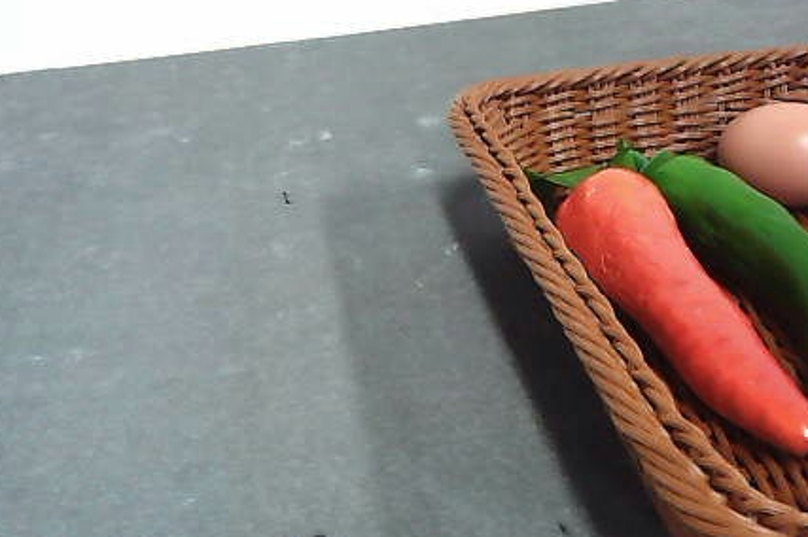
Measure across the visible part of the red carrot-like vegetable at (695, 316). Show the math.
True size ≈ 2.8 cm
Edges: (658, 343), (727, 294)
Size in pixels = sqrt((727 - 658)^2 + (343 - 294)^2) = 85 px
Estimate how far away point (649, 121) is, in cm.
41.8
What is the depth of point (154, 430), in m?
0.326
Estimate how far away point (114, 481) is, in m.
0.305
